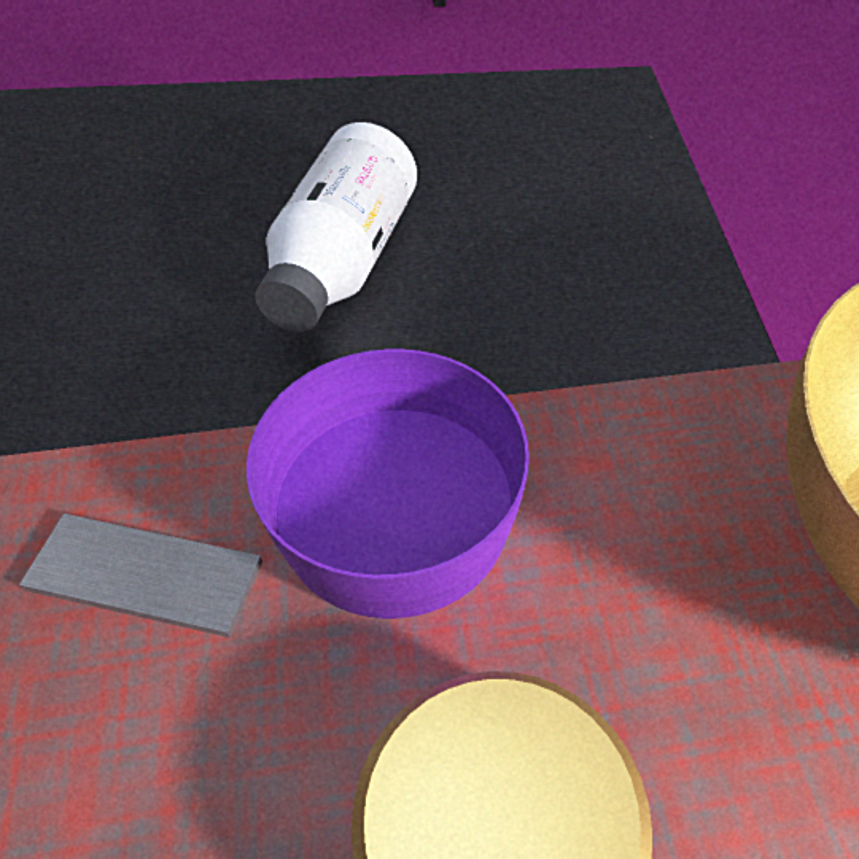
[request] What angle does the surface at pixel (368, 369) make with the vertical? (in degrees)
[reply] Roughly 5 degrees.
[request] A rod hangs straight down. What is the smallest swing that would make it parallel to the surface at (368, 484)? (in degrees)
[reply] Roughly 90 degrees.
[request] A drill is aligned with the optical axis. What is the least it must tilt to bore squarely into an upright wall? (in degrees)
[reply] Roughly 52 degrees.
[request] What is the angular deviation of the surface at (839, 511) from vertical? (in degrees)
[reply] Roughly 2 degrees.
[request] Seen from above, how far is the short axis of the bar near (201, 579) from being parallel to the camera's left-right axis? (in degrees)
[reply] Roughly 74 degrees.
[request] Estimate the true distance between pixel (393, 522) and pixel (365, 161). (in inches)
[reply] Roughly 7.3 inches.
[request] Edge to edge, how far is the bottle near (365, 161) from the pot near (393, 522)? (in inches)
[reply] Roughly 1.8 inches.
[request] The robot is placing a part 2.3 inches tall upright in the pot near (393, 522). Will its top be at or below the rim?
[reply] Nope.
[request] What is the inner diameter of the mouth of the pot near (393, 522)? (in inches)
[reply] Roughly 3.9 inches.
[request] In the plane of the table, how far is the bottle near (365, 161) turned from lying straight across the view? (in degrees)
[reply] Roughly 72 degrees.
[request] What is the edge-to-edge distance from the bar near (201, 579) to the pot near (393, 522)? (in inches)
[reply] Roughly 0.3 inches.
